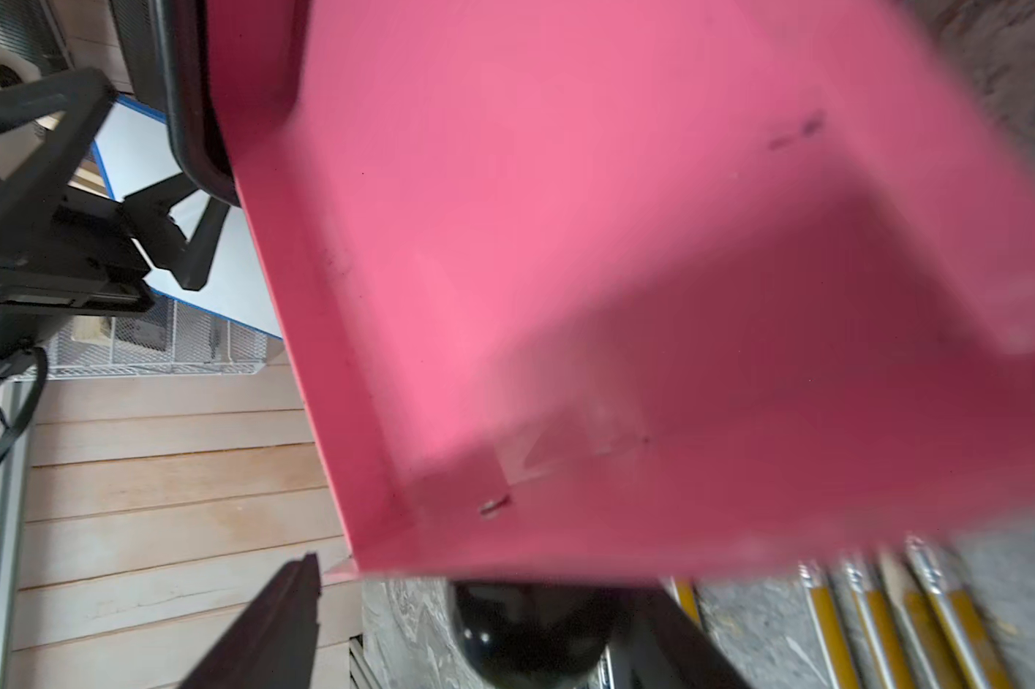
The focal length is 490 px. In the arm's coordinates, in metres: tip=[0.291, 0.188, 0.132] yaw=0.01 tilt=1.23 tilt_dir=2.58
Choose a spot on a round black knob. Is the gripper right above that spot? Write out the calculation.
Round black knob: pixel (525, 639)
Where the gripper would land: (858, 509)
Error right in the picture ≈ 0.017 m (measured in the arm's xy plane; from this camera angle, the point appears left of the landing spot)
Error up in the picture ≈ -0.001 m
Picture right, in the arm's axes = (cos(yaw), sin(yaw)) = (cos(0.01), sin(0.01)) = (1.000, 0.010)
Picture up, in the arm's axes = (-sin(yaw), cos(yaw)) = (-0.010, 1.000)
Move = error right × picture right + error up × picture up = 0.017 × (1.000, 0.010) + (-0.001) × (-0.010, 1.000) = (0.017, -0.001) m
New position = tip + move = (0.291, 0.188) + (0.017, -0.001) = (0.308, 0.187) m
Distance to move = √(0.017² + (-0.001)²) = 0.017 m
Lined up (within 0.02 m)? 0.017 < 0.02, so yes
